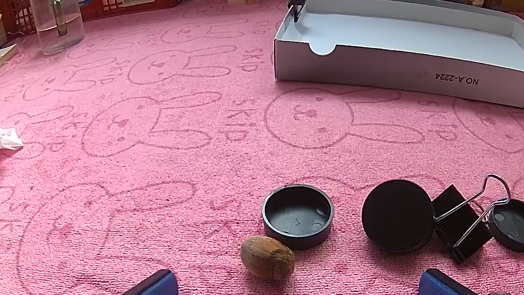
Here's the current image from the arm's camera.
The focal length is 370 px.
For a vector drawn from the brown nut located at column 268, row 258 to the black round lid located at column 398, row 209 in image coordinates, does its horizontal component point right or left?
right

Sweeping a vertical line from the image's left edge toward its right, would it reach the brown nut located at column 268, row 258 before the black round lid located at column 398, row 209?
yes

